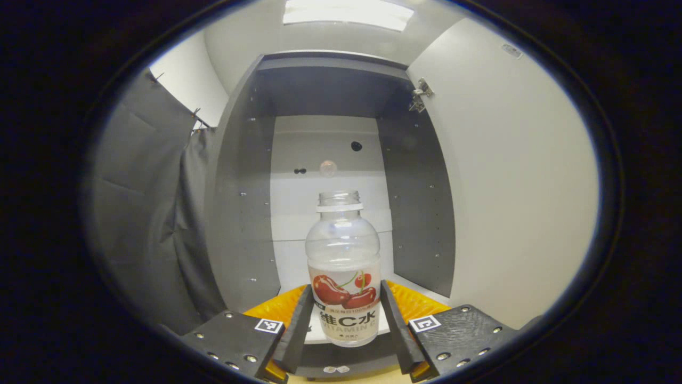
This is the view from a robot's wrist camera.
Which is further off, point (473, 203) or point (295, 86)?
Answer: point (295, 86)
I'd like the distance from the camera to point (372, 180). In millimetres, please. Digits only.
Answer: 532
what's the real distance point (372, 180) to point (473, 240)
In millimetres, please. Digits only.
Answer: 377
What is the depth value of point (342, 238) in millimetres? Digits only.
Answer: 119
hey which is further back, point (455, 131) or point (416, 280)
Answer: point (416, 280)
